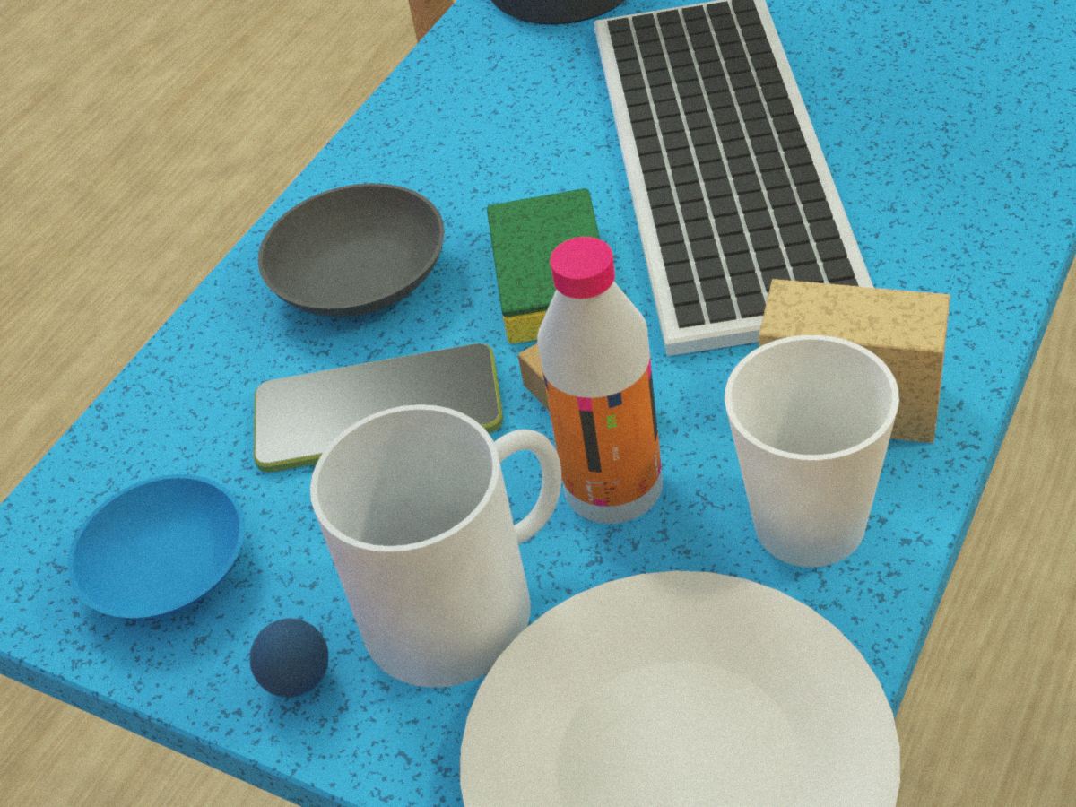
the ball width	38 mm
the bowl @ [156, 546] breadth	98 mm
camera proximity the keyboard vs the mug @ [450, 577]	the mug
